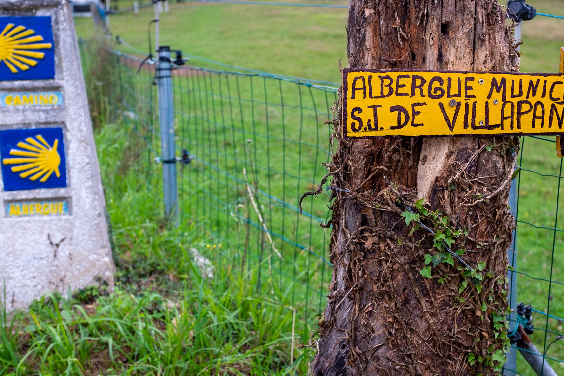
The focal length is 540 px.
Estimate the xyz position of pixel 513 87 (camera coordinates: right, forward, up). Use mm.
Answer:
(657, 1514, 285)

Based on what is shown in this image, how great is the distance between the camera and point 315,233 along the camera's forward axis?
5.12 metres

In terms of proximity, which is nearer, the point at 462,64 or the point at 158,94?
the point at 462,64

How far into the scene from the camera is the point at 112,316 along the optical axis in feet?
9.17

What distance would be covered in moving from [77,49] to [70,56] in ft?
0.31

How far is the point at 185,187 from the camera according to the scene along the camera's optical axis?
5504mm

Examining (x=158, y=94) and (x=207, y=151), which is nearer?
(x=158, y=94)

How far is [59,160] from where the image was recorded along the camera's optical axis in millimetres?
3163

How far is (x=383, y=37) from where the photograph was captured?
60.8 inches

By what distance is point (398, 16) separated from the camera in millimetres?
1517

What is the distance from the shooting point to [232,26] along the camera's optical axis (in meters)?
25.2

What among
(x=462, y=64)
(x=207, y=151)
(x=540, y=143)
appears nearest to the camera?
(x=462, y=64)

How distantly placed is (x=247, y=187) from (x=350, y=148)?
1293mm

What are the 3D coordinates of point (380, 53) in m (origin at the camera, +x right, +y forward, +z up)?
(0.29, 1.56, 0.39)

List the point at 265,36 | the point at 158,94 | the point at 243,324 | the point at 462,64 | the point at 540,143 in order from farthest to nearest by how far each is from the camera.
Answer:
the point at 265,36 > the point at 540,143 > the point at 158,94 > the point at 243,324 > the point at 462,64

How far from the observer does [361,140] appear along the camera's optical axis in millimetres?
1614

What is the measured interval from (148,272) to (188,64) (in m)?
12.9

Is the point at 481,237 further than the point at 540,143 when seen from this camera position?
No

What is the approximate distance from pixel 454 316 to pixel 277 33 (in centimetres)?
2248

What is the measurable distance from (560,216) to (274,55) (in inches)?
515

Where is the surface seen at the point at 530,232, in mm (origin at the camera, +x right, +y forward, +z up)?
(2464, 5258, -439)

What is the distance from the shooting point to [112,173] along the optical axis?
15.2ft

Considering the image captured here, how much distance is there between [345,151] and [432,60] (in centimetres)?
37
